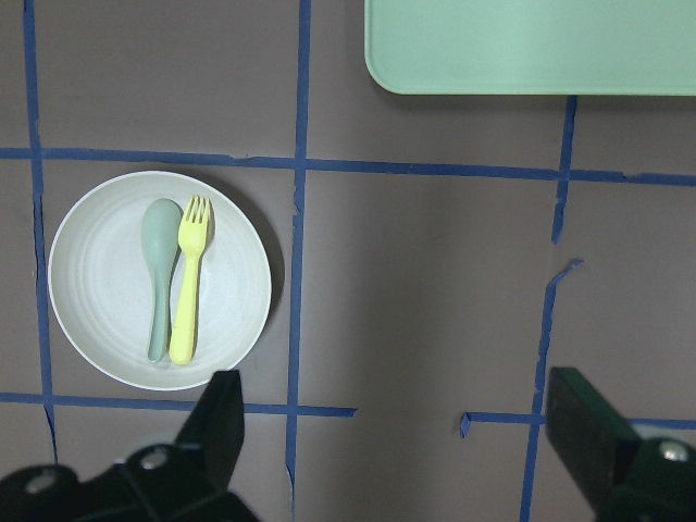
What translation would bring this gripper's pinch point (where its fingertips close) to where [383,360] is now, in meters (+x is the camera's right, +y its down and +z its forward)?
(0.014, 0.058, 0.328)

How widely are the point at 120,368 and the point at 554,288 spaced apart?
41.2 centimetres

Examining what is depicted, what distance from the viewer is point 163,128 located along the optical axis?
45.5 cm

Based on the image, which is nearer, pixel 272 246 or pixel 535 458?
pixel 272 246

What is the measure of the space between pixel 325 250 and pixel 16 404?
1.118ft

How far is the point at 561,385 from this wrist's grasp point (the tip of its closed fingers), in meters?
0.050

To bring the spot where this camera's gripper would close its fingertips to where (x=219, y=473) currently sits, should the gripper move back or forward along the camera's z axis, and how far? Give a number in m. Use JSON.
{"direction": "back", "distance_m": 0.039}

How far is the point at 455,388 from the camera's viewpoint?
492mm

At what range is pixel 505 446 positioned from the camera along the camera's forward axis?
1.644ft

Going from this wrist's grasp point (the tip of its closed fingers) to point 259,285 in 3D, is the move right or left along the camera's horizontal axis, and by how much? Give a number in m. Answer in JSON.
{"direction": "left", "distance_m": 0.101}

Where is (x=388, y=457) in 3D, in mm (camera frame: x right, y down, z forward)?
(31, 196, 503)

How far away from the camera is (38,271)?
47.9cm

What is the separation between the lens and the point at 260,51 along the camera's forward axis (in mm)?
442

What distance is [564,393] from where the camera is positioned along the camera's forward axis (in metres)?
0.132

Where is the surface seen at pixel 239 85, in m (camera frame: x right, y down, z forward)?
(-0.103, -0.153, 0.447)

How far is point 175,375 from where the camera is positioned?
47.8cm

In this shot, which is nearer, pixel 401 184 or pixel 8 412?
pixel 401 184

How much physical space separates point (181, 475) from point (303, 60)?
409mm

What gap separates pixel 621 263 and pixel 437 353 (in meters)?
0.190

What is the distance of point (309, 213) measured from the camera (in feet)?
1.530

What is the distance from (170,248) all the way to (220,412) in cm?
36.3

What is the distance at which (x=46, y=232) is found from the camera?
473 mm

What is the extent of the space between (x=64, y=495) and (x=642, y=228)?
0.495m

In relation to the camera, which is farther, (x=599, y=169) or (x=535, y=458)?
(x=535, y=458)

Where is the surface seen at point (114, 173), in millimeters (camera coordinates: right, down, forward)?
(-221, -78, 463)
